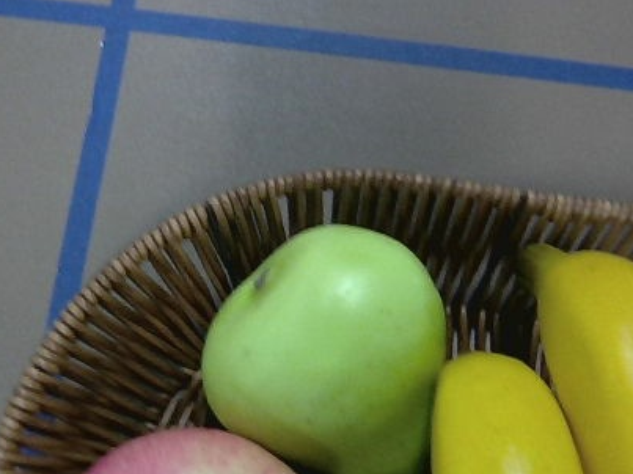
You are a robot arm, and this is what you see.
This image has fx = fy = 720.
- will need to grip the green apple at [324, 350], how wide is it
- 6.8 cm
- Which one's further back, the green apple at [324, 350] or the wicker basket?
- The wicker basket
